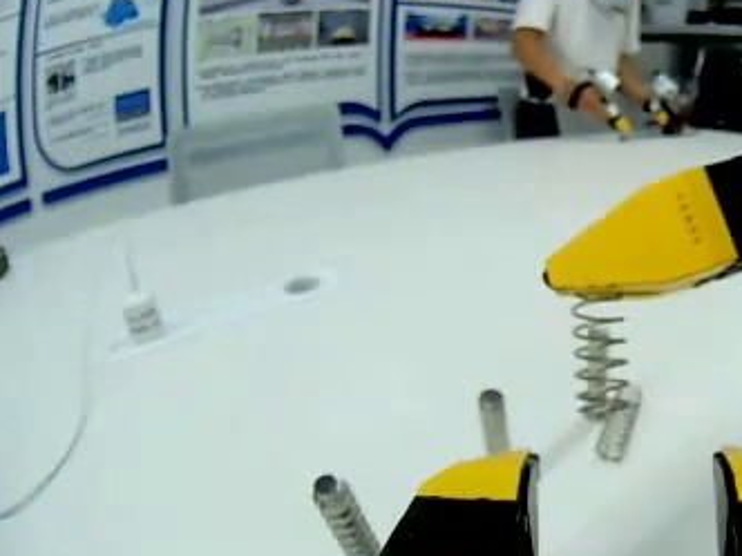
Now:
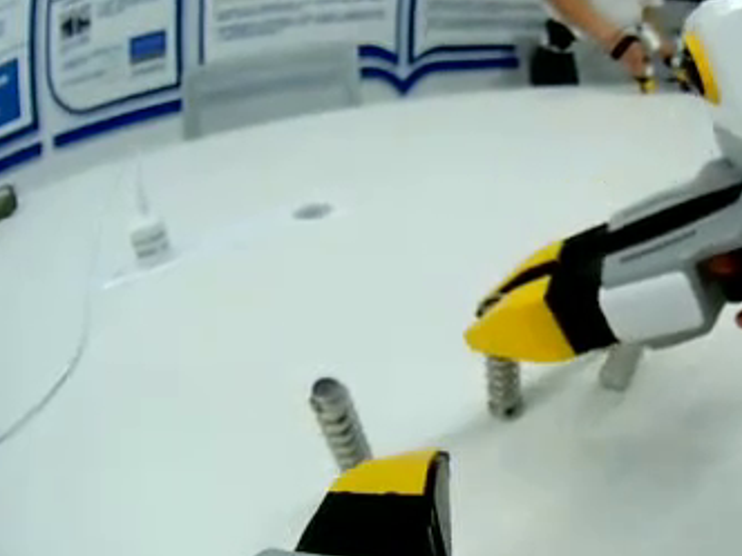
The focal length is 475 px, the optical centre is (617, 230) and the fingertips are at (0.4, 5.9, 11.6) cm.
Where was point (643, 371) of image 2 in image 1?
[637, 441]
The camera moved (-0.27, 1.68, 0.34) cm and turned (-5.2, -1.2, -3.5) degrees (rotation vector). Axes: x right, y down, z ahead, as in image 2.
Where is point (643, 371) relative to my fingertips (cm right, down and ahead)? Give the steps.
Match in image 1: (637, 441)
Lens distortion: too large to triangulate
Depth ≈ 24.7 cm
Right of the camera ≈ 1.4 cm
Down from the camera ≈ 7.6 cm
Offset = (right, down, depth) - fingertips = (1.4, 7.6, 24.7) - (0.4, 5.9, 11.6) = (1.0, 1.7, 13.1) cm
Between the fingers? no
